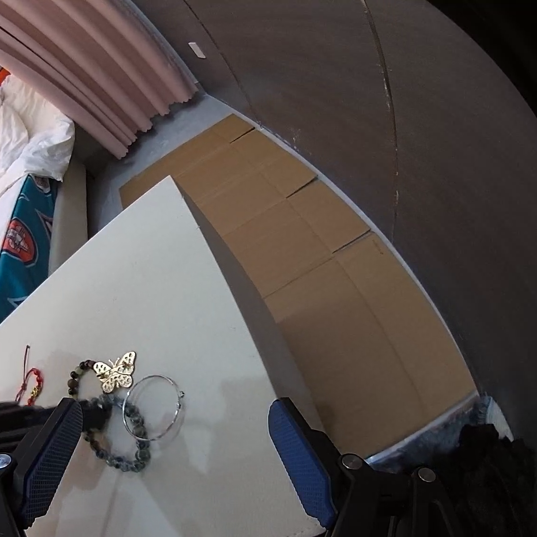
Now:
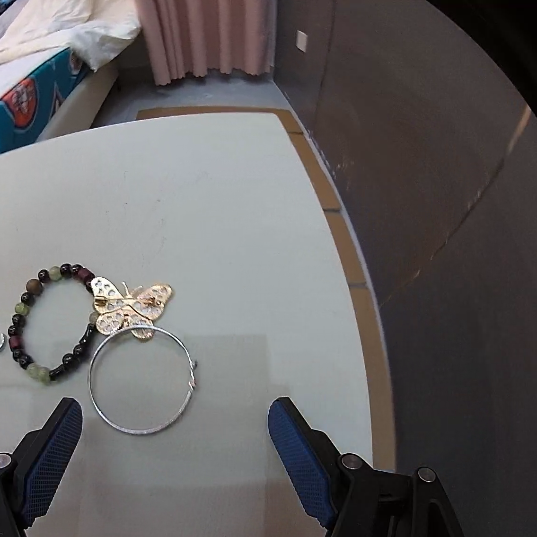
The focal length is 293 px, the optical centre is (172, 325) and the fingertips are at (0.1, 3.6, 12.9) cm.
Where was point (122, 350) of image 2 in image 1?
[120, 398]
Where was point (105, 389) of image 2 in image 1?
[129, 423]
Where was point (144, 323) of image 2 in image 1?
[126, 378]
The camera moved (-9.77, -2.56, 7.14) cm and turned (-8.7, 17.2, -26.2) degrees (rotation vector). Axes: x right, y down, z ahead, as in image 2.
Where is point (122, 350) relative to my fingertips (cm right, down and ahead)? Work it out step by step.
Match in image 1: (120, 398)
Lens distortion: small
Without the rotation = (120, 398) rotated by (8.7, -17.2, 26.2) degrees = (6, 305)
Disparity in x = 6 - 122 = -116 px
Pixels from centre = 6 - 172 = -166 px
Depth = (focal length * move right - pixels from centre * move ahead) / disparity = (293 * (-9.77) - (-166) * 7.14) / (-116) = (-2862.61 - (-1185.24)) / (-116) = -1677.37 / (-116) = 14.5 cm
Right of the camera = (x - centre x) * depth / focal length = (122 - 172) * 14.5 / 293 = -2.5 cm
Down from the camera = (y - centre y) * depth / focal length = (350 - 325) * 14.5 / 293 = 1.2 cm
Offset = (right, down, depth) - fingertips = (-2.5, 1.2, 14.5) - (0.1, 3.6, 12.9) = (-2.6, -2.4, 1.6) cm
Would the fingertips close on that exact spot? no
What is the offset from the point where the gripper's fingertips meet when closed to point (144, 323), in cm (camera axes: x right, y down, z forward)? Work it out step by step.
Match in image 1: (126, 378)
Lens distortion: small
Without the rotation = (126, 378) rotated by (8.7, -17.2, 26.2) degrees = (21, 288)
Disparity in x = 21 - 144 = -123 px
Pixels from centre = 21 - 172 = -151 px
Depth = (focal length * move right - pixels from centre * move ahead) / disparity = (293 * (-9.77) - (-151) * 7.14) / (-123) = (-2862.61 - (-1078.14)) / (-123) = -1784.47 / (-123) = 14.5 cm
Right of the camera = (x - centre x) * depth / focal length = (144 - 172) * 14.5 / 293 = -1.4 cm
Down from the camera = (y - centre y) * depth / focal length = (323 - 325) * 14.5 / 293 = -0.1 cm
Offset = (right, down, depth) - fingertips = (-1.4, -0.1, 14.5) - (0.1, 3.6, 12.9) = (-1.5, -3.7, 1.6) cm
Would the fingertips close on that exact spot? no
